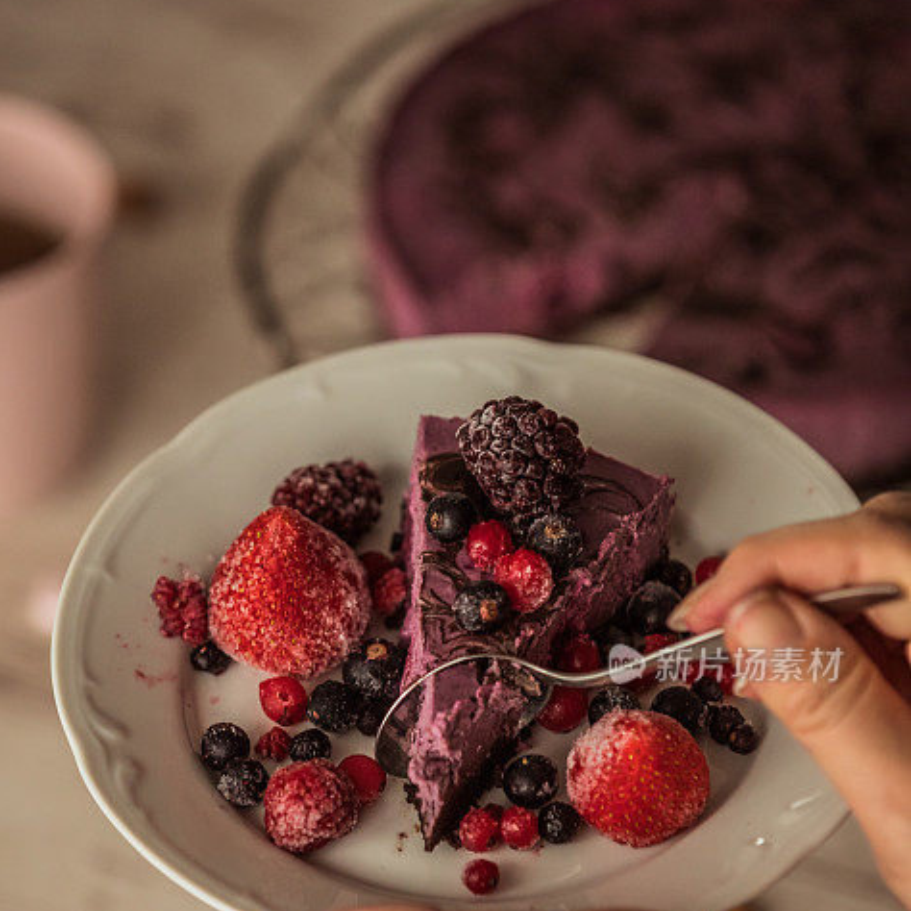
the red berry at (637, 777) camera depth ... 44 centimeters
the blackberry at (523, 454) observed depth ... 46 centimeters
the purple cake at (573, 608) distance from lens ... 48 centimeters
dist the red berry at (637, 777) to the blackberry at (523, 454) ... 8 centimeters
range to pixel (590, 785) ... 45 centimeters
